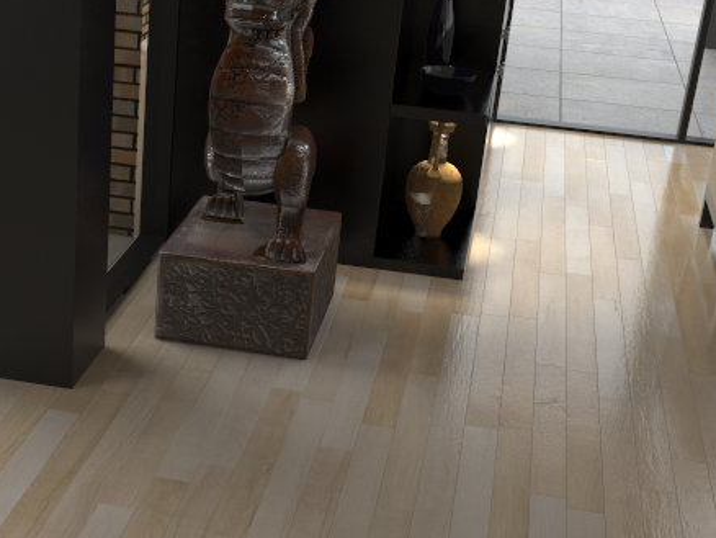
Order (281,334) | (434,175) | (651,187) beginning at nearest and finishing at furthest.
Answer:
(281,334) → (434,175) → (651,187)

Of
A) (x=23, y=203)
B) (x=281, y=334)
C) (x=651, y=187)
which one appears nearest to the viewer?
(x=23, y=203)

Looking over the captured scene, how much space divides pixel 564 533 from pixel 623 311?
176 cm

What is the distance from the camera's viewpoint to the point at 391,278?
552cm

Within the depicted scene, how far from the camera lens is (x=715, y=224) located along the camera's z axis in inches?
239

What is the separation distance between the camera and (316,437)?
165 inches

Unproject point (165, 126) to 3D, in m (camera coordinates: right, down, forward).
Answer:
(-0.73, -0.54, 5.50)

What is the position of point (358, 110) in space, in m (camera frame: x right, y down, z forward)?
(0.00, -0.58, 5.42)

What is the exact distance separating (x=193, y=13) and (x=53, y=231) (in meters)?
1.49

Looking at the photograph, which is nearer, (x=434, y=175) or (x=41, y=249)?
(x=41, y=249)

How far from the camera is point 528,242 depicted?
6093mm

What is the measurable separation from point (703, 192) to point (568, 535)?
3589mm

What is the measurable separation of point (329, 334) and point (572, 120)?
11.3ft

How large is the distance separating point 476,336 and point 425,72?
117 cm

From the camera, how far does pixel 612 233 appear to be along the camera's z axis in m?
6.33

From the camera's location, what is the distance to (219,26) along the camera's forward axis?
17.7ft

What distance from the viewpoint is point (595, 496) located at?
13.2ft

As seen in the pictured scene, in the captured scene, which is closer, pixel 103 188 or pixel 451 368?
pixel 103 188

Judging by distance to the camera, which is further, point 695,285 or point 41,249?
point 695,285

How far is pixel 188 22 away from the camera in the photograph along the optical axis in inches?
212

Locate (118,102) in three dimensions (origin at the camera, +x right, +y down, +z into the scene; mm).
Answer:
(-809, -561, 4890)

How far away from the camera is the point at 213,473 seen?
3.91 m

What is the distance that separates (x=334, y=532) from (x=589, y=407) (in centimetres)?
122
